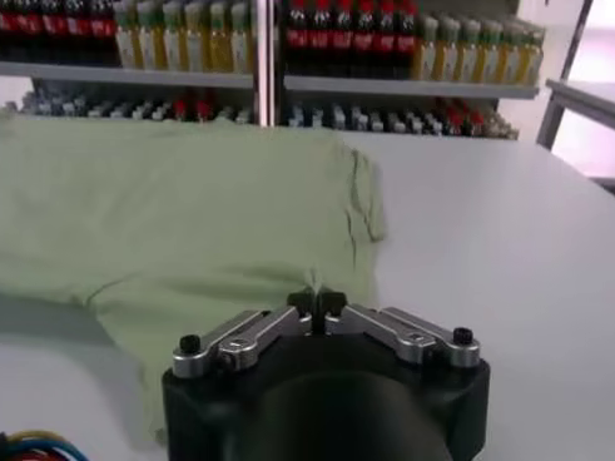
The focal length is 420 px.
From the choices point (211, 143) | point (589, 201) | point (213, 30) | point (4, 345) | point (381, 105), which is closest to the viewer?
point (4, 345)

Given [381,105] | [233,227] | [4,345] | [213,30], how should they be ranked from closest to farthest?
[4,345], [233,227], [213,30], [381,105]

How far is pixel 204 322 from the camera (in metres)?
0.28

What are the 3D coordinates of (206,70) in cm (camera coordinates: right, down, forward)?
(-33.0, -52.2, 137.8)

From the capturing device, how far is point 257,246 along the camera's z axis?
0.36 meters

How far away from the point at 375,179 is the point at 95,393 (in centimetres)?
36.1

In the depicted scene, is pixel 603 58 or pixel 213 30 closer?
pixel 213 30

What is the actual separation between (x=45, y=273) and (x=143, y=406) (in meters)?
0.15

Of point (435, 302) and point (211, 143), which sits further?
point (211, 143)

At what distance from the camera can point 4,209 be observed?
1.305ft

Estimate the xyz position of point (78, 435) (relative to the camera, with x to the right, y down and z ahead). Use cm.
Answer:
(-11.4, 10.2, 21.0)

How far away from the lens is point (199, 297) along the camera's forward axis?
0.30 meters

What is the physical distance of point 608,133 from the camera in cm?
206.2

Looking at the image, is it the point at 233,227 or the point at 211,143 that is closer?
the point at 233,227

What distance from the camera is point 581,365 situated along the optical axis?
0.843ft

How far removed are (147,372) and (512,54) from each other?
4.919 ft

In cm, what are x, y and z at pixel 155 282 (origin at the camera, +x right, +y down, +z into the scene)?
(-10.9, 3.7, 30.3)

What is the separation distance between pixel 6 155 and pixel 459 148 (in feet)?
1.96

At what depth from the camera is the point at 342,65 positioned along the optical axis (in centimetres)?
138.4

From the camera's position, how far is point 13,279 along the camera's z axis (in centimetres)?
30.1

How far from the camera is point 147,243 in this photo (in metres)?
0.36

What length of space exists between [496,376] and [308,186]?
28.4 cm

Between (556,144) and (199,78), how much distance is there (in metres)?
1.79
